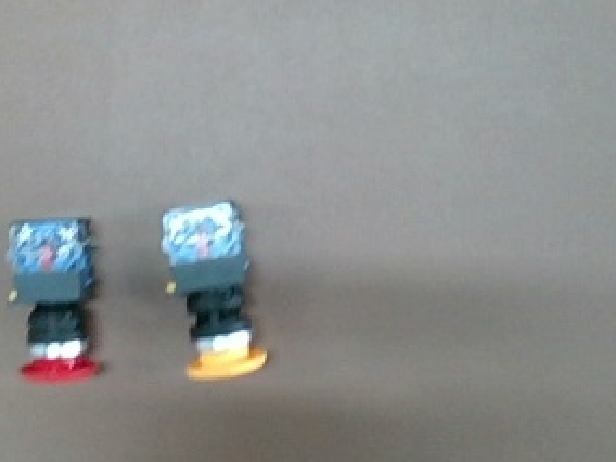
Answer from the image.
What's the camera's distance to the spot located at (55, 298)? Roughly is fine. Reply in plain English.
About 39 cm.
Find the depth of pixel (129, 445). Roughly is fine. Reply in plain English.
42 cm or so.
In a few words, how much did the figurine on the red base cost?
Can't tell from the photo.
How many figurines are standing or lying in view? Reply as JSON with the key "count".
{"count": 2}
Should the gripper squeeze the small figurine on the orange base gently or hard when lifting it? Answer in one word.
Gently
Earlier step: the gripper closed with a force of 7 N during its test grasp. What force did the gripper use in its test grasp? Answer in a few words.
7 N
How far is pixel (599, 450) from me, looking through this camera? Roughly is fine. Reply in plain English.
Roughly 43 cm from the viewpoint.
